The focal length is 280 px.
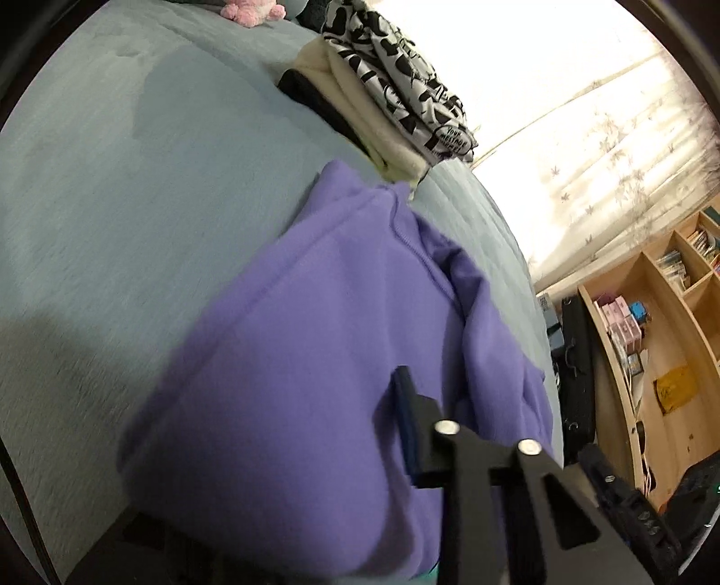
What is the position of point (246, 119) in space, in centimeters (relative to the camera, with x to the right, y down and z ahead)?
(-10.0, -16.5, 19.1)

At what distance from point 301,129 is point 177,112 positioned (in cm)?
15.0

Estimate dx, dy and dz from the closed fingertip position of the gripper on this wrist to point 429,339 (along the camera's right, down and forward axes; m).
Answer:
(0.045, -0.014, 0.041)

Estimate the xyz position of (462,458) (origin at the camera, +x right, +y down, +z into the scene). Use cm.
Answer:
(2.8, 4.1, 6.3)

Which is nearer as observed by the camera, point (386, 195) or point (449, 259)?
point (386, 195)

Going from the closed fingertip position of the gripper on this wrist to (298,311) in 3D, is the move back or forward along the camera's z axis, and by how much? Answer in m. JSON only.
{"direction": "back", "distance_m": 0.021}

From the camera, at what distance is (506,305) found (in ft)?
1.767

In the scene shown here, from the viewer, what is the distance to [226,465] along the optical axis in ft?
0.219

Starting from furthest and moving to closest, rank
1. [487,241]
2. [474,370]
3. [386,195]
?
1. [487,241]
2. [386,195]
3. [474,370]

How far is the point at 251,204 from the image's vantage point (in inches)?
6.06

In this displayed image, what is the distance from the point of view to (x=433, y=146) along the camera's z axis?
332 millimetres

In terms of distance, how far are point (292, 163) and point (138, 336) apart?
0.185 m

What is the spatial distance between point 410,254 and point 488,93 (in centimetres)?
130.4

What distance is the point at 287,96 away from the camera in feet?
0.925

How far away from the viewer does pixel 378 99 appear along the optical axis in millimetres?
294

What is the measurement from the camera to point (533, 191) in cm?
111.5

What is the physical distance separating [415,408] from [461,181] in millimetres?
842

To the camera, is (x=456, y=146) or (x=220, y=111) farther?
(x=456, y=146)

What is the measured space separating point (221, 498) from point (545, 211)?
1594mm

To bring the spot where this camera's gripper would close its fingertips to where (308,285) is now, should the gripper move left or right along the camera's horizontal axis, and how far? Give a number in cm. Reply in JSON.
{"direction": "left", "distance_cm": 2.2}

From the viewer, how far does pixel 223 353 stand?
0.284 feet

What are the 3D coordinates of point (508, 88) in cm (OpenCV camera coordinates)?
(68.8, -99.9, 84.1)

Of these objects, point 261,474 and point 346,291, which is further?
point 346,291

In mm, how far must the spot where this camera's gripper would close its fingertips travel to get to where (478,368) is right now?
79

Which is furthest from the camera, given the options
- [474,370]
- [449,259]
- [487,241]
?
[487,241]

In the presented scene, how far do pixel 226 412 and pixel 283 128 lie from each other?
10.34 inches

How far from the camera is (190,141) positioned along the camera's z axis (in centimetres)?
13.6
